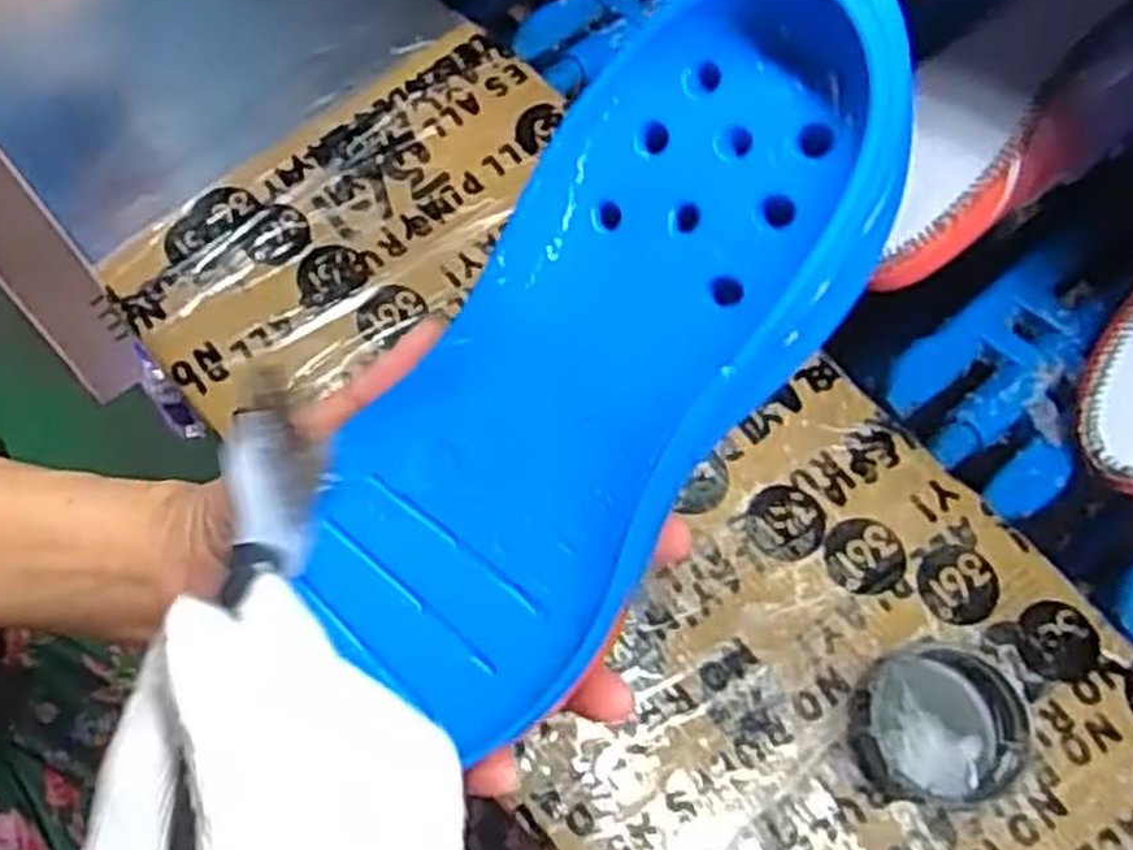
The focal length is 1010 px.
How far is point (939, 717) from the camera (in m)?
0.386
